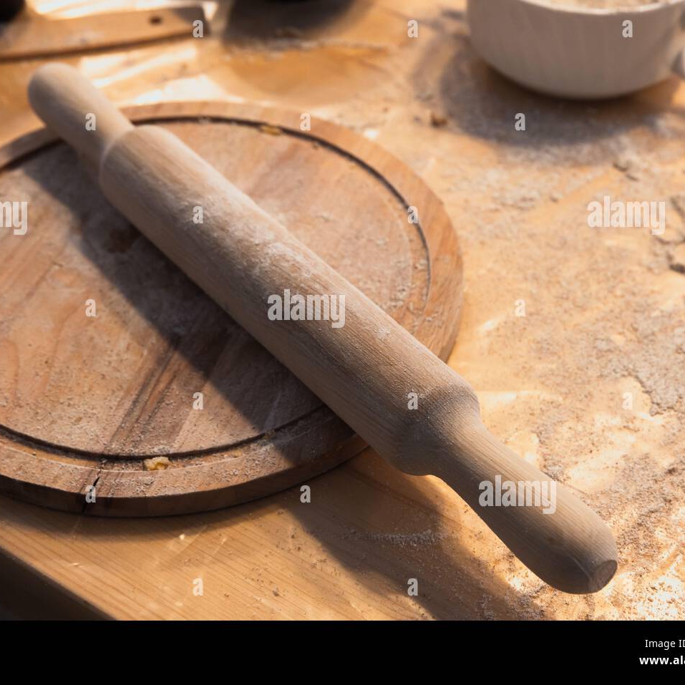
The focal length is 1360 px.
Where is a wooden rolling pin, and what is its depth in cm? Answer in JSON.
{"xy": [326, 348], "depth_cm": 63.4}
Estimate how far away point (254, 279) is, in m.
0.665
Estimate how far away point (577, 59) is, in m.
0.811
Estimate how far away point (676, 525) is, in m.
0.624
